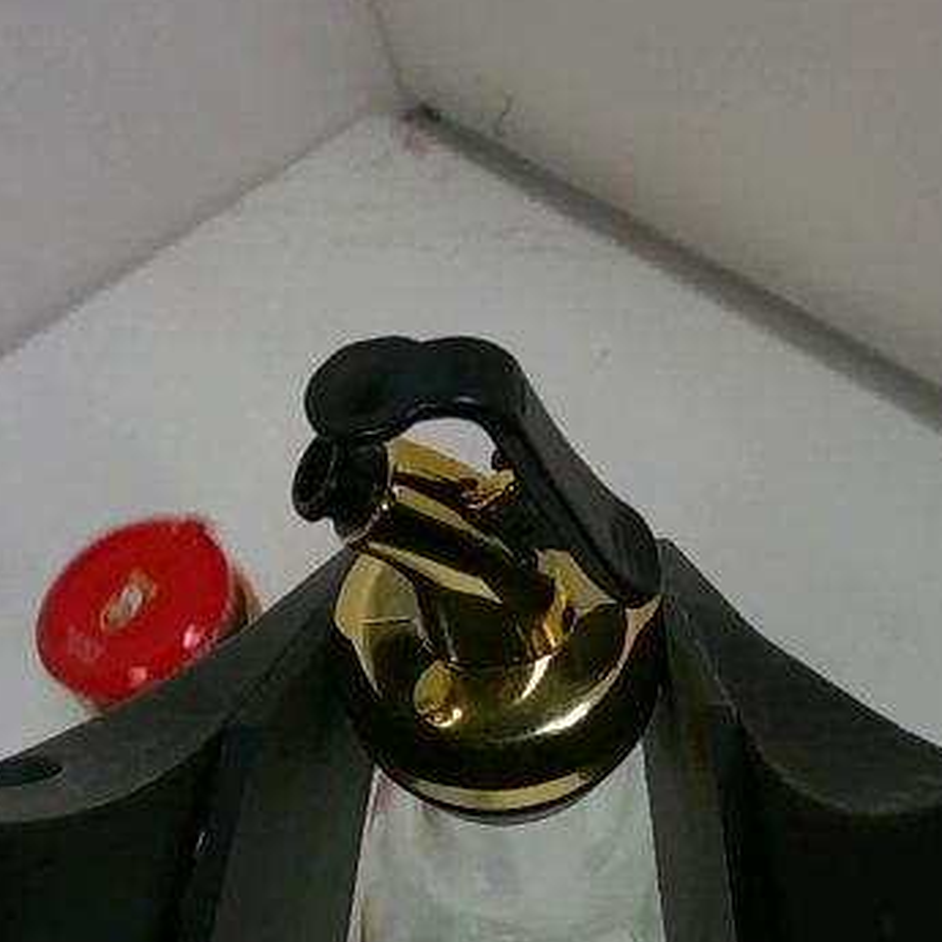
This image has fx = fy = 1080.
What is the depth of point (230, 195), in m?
0.709
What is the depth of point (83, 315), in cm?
65.3
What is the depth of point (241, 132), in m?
0.693
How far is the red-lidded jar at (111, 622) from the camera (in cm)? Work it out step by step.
Actual size ≈ 6.3 cm
Edges: (47, 665), (222, 549)
Size in pixels = √((222 − 47)² + (665 − 549)²) = 210 px
Distance from the camera = focal length × actual size / size in pixels = 1080 × 6.3 / 210 = 32.4 cm
